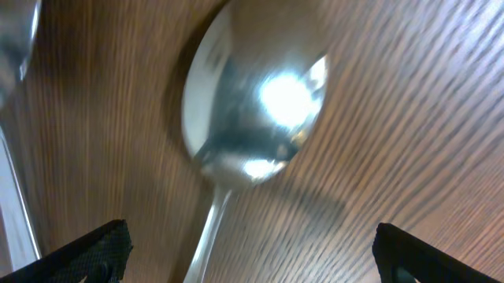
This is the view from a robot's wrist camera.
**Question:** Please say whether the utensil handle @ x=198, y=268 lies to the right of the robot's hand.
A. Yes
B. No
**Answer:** B.

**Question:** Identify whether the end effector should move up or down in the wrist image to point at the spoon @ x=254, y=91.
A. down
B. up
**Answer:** B.

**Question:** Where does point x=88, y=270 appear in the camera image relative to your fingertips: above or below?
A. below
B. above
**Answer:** A.

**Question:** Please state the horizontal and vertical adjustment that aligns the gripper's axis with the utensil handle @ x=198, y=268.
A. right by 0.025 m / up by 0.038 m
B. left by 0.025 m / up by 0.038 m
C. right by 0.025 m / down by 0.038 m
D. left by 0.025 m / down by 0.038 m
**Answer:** D.

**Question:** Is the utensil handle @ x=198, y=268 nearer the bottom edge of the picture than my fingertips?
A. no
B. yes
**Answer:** B.

